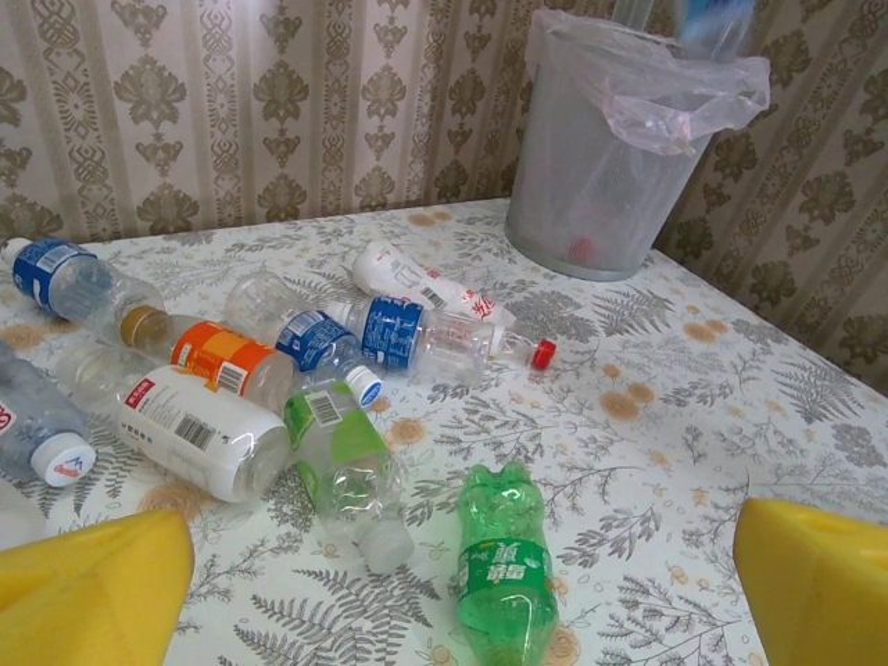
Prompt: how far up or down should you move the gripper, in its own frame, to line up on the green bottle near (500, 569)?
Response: down 192 mm

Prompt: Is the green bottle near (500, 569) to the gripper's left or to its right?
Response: right

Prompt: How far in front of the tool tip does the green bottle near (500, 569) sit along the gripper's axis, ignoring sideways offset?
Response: 156 mm

